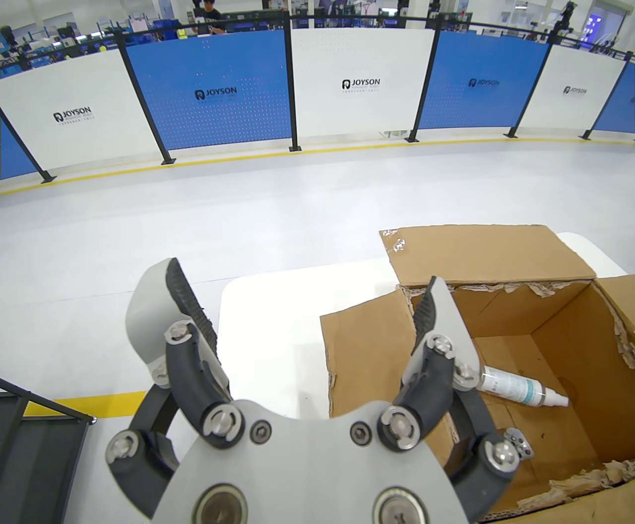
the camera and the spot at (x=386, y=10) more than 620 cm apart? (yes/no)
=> No
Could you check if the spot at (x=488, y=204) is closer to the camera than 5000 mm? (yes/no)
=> Yes
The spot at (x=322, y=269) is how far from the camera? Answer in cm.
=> Around 54.2 cm
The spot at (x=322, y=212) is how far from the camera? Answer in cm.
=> Around 188.8 cm
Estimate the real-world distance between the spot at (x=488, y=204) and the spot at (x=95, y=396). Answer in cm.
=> Around 286.7 cm
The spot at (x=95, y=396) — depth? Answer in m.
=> Around 0.994 m
